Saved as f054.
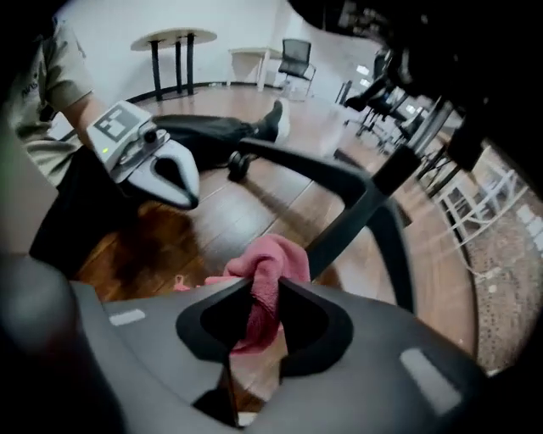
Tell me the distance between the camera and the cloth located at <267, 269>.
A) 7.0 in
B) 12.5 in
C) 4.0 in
C
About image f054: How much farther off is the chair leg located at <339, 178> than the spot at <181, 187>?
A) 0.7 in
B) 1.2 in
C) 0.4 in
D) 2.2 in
D
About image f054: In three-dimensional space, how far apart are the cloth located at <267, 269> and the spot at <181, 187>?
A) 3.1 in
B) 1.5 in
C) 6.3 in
C
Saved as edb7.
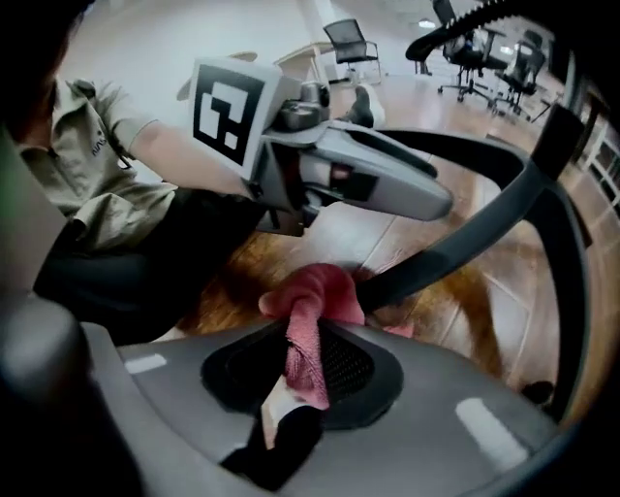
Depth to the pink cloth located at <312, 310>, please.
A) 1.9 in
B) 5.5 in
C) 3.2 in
C
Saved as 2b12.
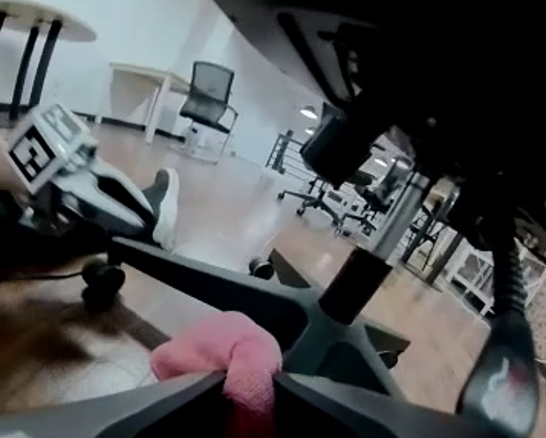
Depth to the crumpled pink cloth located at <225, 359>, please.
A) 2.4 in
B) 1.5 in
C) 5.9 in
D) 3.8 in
D
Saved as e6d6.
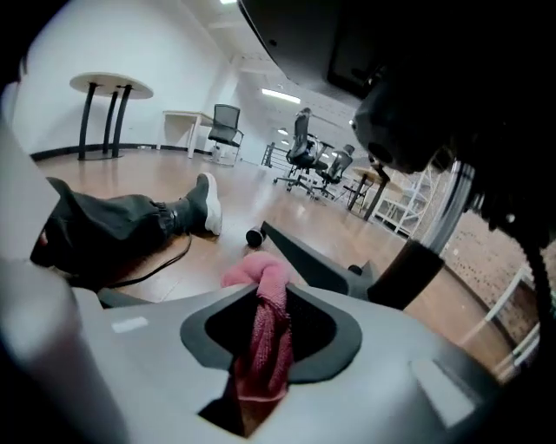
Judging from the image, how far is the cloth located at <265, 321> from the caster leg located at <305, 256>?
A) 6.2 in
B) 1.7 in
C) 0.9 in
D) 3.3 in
A
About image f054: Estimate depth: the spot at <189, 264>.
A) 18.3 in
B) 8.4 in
B
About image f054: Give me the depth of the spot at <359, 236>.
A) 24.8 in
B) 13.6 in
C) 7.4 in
B
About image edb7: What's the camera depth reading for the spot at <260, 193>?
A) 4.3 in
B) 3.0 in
A
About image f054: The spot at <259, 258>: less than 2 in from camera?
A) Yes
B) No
B
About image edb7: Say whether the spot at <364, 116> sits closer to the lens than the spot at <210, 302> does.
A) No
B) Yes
A
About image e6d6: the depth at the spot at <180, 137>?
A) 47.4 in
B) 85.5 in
B
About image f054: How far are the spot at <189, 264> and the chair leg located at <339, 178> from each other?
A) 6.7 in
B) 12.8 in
B
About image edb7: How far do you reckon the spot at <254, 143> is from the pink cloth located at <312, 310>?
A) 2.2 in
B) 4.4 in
B
